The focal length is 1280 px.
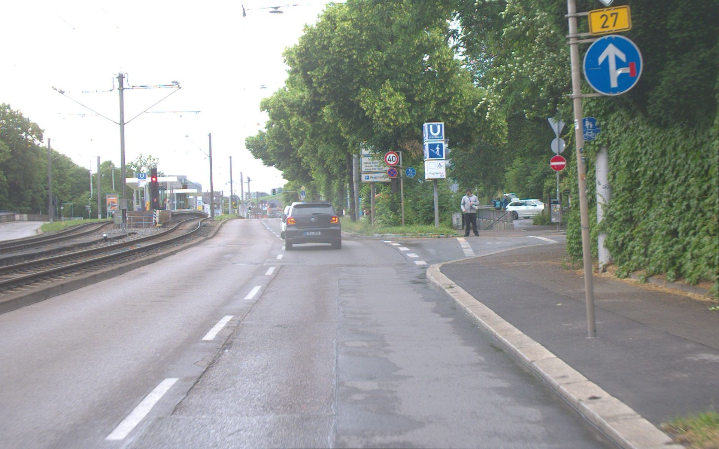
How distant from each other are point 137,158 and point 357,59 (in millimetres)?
15347

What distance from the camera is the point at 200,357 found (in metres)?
13.1

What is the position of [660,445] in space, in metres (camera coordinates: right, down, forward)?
(1.86, 1.38, 7.87)

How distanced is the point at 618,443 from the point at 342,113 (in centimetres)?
5561

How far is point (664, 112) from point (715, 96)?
222cm

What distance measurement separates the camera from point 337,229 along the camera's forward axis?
36.5m

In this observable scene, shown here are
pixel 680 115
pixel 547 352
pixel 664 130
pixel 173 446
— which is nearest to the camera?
pixel 173 446

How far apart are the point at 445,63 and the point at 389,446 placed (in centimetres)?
4491

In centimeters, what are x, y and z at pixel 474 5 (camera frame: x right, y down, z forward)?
(298, -542, 3258)

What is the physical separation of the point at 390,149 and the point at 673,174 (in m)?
41.9

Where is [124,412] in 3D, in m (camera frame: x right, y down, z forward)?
(-1.75, 1.45, 9.68)

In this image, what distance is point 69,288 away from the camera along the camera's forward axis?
2100 centimetres

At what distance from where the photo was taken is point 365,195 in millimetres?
76592

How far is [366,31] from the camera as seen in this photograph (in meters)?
52.5

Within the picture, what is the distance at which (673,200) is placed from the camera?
18.7 metres

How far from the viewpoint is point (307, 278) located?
2545cm

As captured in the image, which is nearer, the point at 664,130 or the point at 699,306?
the point at 699,306

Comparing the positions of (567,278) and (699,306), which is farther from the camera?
(567,278)

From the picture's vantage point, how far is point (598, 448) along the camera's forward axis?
325 inches

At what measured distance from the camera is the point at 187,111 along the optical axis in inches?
2484

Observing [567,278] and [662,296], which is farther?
[567,278]

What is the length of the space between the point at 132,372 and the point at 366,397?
277cm

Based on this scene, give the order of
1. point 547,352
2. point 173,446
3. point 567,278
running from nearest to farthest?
point 173,446 < point 547,352 < point 567,278
